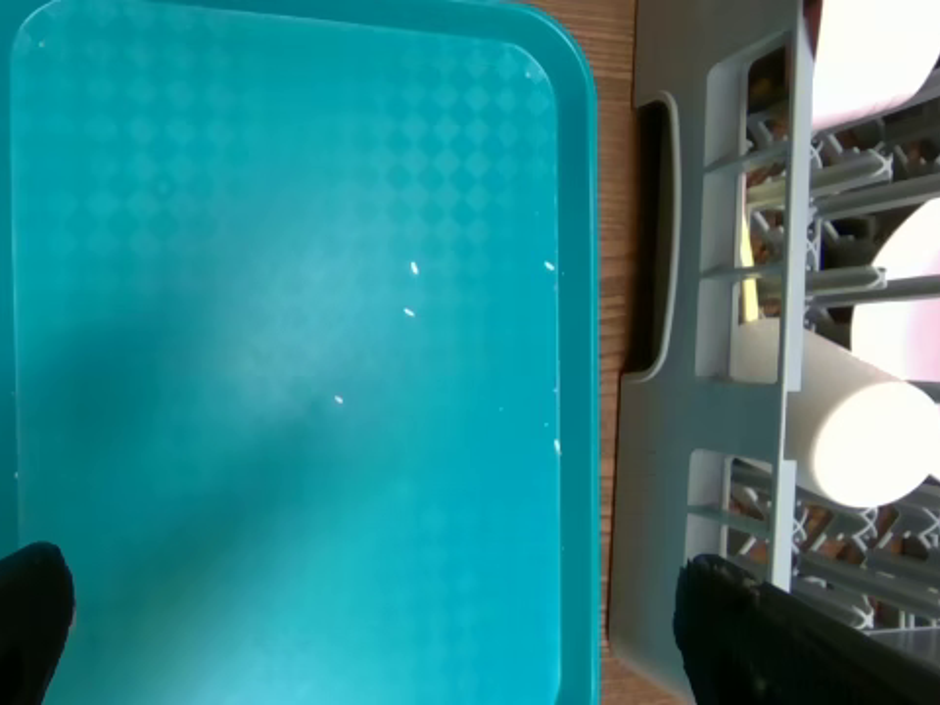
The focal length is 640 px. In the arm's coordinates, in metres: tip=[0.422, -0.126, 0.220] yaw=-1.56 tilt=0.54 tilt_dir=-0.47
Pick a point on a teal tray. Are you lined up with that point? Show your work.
Teal tray: pixel (284, 359)
Where the gripper would land: (251, 429)
Error right in the picture ~ 0.015 m
Error up in the picture ~ 0.034 m
Picture right, in the arm's axes = (cos(yaw), sin(yaw)) = (cos(-1.56), sin(-1.56)) = (0.011, -1.000)
Picture up, in the arm's axes = (-sin(yaw), cos(yaw)) = (1.000, 0.011)
Move = error right * picture right + error up * picture up = 0.015 * (0.011, -1.000) + 0.034 * (1.000, 0.011) = (0.034, -0.015) m
Goal = tip + move = (0.422, -0.126) + (0.034, -0.015) = (0.456, -0.141) m
Length of the move = sqrt(0.034**2 + (-0.015)**2) = 0.037 m
Lined up (within 0.02 m)? 0.037 >= 0.02, so no
